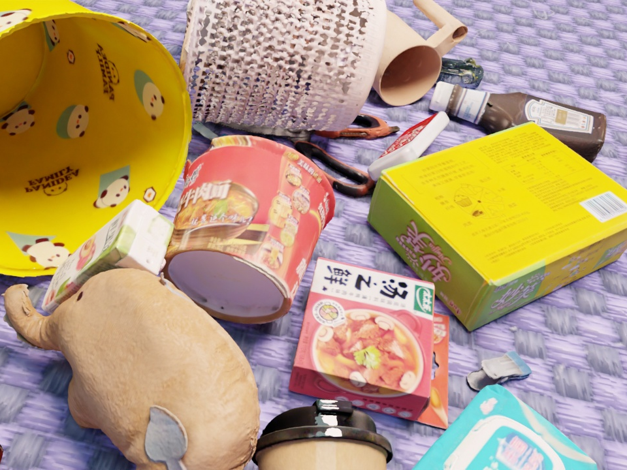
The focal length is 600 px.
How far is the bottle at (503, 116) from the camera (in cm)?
71.9
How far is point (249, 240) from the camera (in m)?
0.450
